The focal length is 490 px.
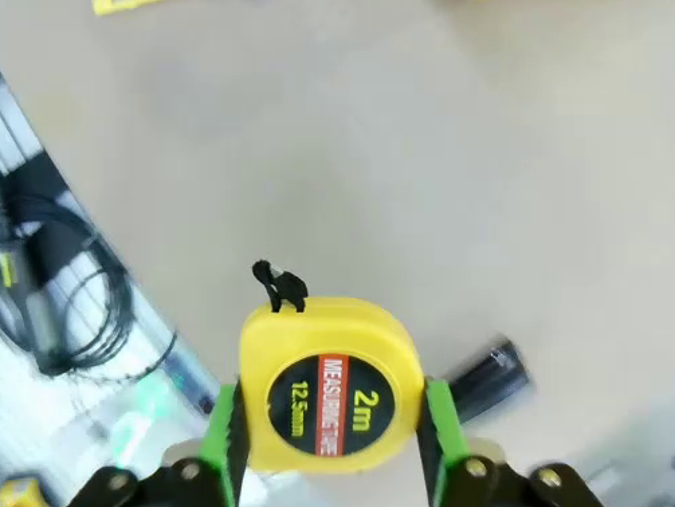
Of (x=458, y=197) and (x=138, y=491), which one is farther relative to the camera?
(x=458, y=197)

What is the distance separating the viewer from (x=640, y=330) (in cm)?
44.0

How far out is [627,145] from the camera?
38.6 cm

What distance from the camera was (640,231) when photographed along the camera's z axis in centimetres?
41.0

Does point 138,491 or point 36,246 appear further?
point 36,246

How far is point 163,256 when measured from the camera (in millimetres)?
388

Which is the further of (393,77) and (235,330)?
(235,330)

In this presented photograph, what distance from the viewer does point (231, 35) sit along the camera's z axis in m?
0.345

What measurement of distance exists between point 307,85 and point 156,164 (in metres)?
0.136

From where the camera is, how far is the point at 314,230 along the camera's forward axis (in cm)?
39.0

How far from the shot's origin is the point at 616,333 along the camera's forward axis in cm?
43.8

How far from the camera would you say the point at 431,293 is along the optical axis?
16.19 inches

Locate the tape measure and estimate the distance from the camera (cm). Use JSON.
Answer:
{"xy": [330, 384], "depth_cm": 12.8}

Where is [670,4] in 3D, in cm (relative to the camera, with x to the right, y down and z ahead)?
(32.8, -24.4, 35.0)

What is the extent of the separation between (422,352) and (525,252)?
128mm

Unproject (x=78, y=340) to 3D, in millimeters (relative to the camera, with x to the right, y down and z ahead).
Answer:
(-329, 110, 551)

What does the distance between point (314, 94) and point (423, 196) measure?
0.119 m

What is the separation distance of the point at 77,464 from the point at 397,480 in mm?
452
